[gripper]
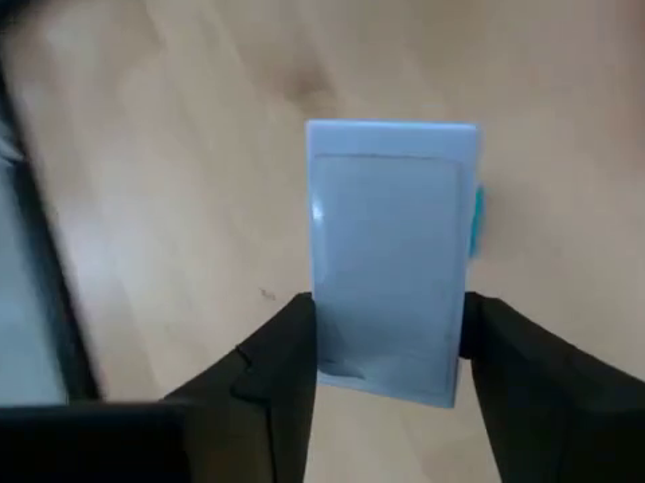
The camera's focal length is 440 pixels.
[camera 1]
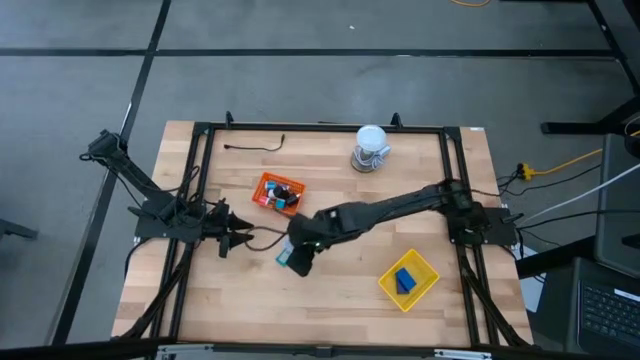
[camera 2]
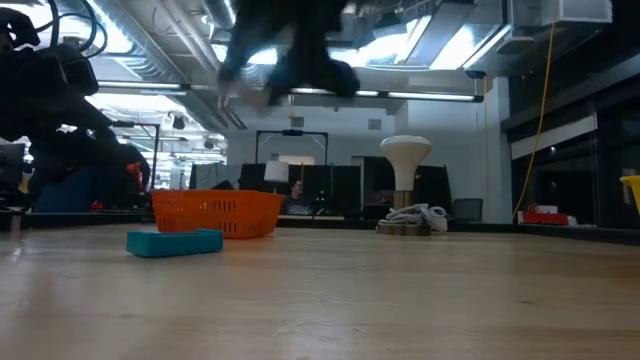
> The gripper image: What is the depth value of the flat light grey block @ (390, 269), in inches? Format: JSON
{"estimate_in": 3.5}
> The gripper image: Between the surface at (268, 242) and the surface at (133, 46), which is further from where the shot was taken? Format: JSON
{"estimate": "surface at (133, 46)"}
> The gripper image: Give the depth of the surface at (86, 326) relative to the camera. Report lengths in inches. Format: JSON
{"estimate_in": 12.2}
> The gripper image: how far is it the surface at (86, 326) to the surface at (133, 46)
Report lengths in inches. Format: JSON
{"estimate_in": 7.7}
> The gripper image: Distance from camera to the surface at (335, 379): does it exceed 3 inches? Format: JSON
{"estimate": true}
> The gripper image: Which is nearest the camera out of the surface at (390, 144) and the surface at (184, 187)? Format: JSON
{"estimate": "surface at (390, 144)"}
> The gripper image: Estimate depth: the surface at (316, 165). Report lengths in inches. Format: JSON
{"estimate_in": 3.5}
